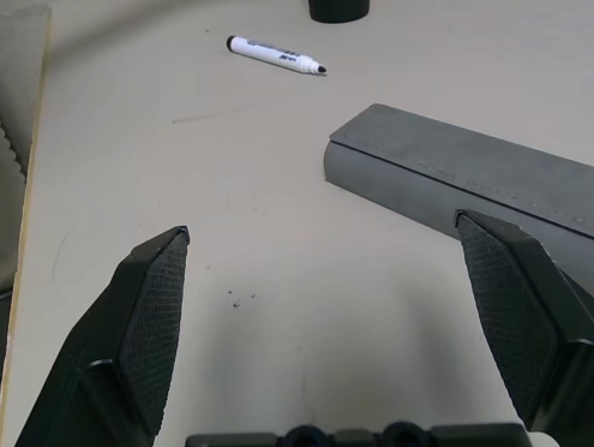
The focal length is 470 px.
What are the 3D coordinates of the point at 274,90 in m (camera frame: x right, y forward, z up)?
(-0.017, 0.345, 0.097)

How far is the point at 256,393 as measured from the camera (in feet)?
0.58

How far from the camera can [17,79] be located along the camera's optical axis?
896mm

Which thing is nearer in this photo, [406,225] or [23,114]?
[406,225]

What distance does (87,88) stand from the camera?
376 millimetres

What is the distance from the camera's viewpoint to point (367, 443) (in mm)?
64

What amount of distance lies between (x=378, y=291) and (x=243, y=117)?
6.65 inches

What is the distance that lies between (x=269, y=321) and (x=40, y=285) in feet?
0.37

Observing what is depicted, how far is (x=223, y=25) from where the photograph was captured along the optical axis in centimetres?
45.1

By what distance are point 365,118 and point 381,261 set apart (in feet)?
0.26

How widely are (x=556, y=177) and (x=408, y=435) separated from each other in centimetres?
17.2

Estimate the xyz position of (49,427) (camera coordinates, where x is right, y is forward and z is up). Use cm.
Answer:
(-3.6, 6.9, -3.0)

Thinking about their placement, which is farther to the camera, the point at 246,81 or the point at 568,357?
the point at 246,81

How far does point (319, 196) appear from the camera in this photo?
25.4cm

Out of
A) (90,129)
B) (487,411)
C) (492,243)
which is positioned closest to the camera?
(492,243)

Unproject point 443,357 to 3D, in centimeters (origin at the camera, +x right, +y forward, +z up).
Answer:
(5.6, 18.3, -5.1)

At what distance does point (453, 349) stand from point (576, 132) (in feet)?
0.56

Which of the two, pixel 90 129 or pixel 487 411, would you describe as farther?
pixel 90 129

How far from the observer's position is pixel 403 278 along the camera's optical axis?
0.21 meters

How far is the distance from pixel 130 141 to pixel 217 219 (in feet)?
0.35

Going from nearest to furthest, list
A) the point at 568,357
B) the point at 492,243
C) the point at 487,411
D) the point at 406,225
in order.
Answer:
1. the point at 568,357
2. the point at 492,243
3. the point at 487,411
4. the point at 406,225

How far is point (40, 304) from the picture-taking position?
212 millimetres

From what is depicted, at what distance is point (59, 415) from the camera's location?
0.07m
